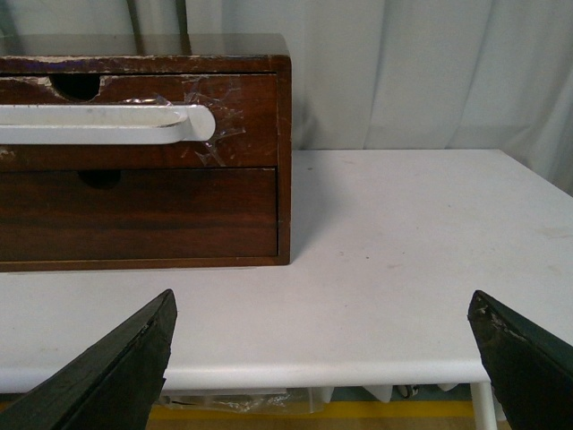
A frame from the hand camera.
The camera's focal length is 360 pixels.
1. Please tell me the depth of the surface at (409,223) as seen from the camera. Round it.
47 cm
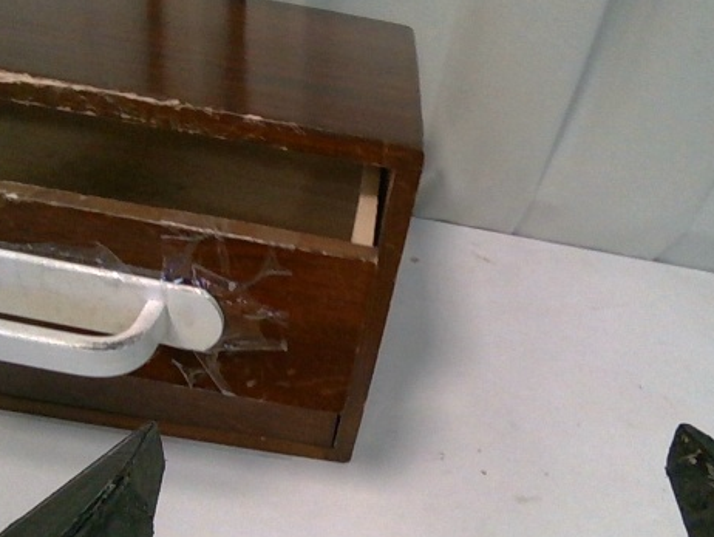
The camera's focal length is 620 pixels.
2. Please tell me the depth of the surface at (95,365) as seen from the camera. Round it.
21 cm
